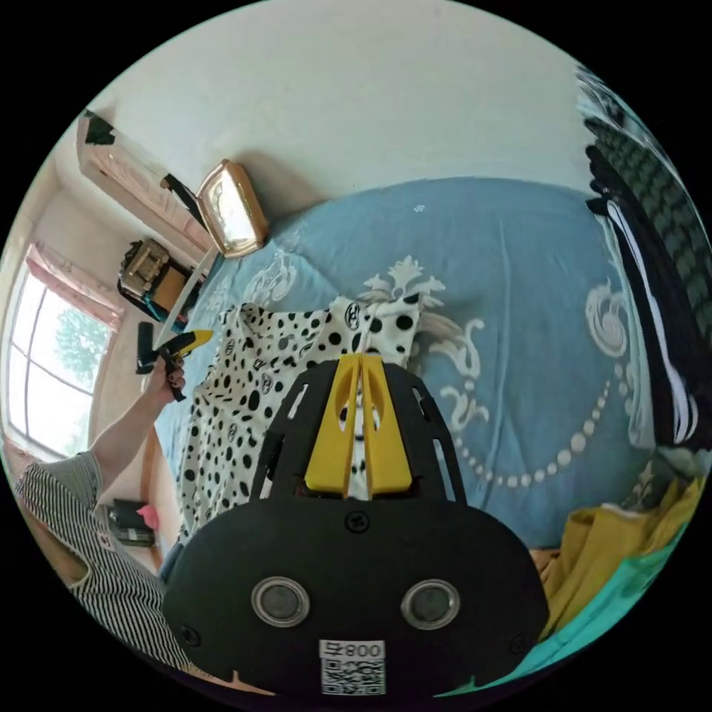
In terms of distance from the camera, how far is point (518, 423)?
0.164 m

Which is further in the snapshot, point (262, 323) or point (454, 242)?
point (262, 323)

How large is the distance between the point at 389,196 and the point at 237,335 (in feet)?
1.536

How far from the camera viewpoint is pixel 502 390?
0.183 meters

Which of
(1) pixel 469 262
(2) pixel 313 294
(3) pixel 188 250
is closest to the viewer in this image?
(1) pixel 469 262

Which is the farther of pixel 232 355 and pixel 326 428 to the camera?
pixel 232 355

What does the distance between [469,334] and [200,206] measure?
1.077 metres

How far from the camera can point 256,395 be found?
34.4cm

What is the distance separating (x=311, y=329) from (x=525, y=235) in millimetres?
370

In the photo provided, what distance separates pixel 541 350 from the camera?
17.2cm

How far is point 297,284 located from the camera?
1.351 feet

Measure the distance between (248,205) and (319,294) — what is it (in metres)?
0.484

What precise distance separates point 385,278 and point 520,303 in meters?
0.195

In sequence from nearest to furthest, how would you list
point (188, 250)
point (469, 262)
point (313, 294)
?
point (469, 262)
point (313, 294)
point (188, 250)

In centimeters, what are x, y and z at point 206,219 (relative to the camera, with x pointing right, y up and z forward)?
(-65.6, 61.4, 62.6)

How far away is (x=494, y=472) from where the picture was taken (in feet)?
0.522

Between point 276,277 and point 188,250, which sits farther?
point 188,250

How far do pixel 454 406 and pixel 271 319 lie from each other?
36.9 centimetres

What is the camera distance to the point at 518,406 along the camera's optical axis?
17.0cm

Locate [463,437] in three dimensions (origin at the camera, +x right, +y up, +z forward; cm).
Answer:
(10.8, -7.7, 18.7)

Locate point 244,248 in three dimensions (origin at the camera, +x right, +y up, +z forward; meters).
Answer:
(-0.434, 0.434, 0.653)

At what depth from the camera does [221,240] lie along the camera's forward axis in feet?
2.319

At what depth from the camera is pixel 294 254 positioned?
0.469 meters
